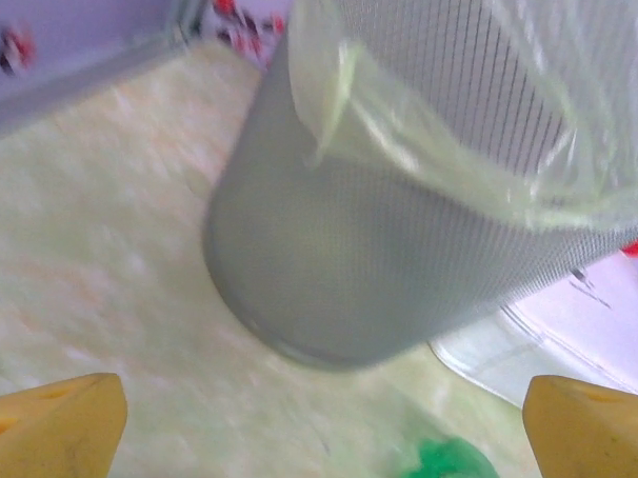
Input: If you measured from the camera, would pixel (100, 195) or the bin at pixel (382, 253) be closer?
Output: the bin at pixel (382, 253)
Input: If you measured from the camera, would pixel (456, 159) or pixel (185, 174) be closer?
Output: pixel (456, 159)
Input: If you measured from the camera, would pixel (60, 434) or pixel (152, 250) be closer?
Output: pixel (60, 434)
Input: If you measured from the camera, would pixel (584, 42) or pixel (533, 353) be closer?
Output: pixel (584, 42)
